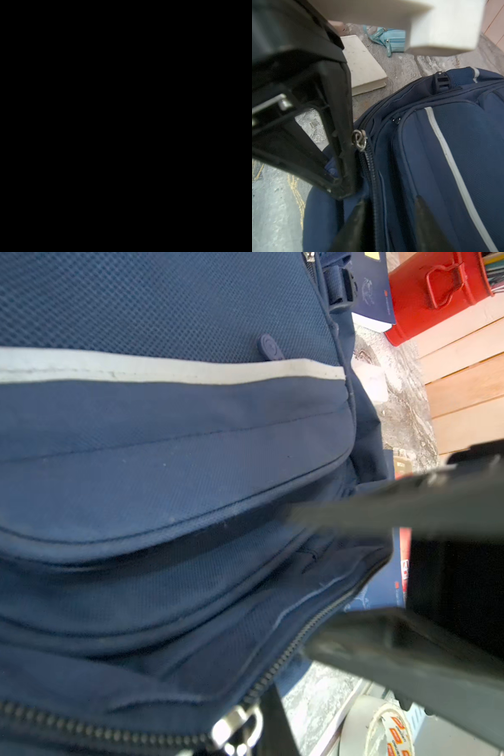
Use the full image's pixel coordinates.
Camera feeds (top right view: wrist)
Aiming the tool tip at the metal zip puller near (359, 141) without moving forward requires 0.019 meters to the left and 0.037 meters up.
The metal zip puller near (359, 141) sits 0.091 meters from the camera.
